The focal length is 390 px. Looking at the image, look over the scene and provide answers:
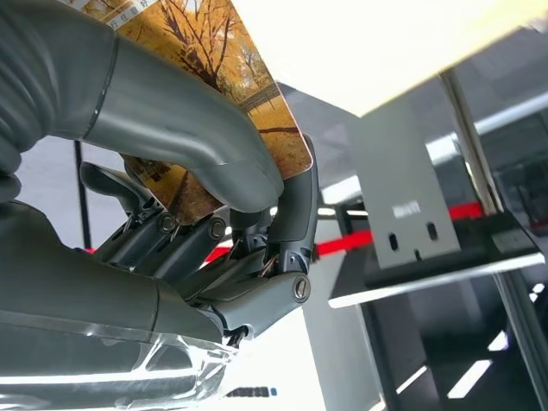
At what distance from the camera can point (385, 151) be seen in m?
1.023

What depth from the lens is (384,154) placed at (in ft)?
3.354

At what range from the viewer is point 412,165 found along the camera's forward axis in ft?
3.229

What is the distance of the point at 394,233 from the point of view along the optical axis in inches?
37.66

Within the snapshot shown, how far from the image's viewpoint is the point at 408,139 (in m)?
1.008

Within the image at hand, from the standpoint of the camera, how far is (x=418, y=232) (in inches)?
36.61

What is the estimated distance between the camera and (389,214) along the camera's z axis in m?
0.974
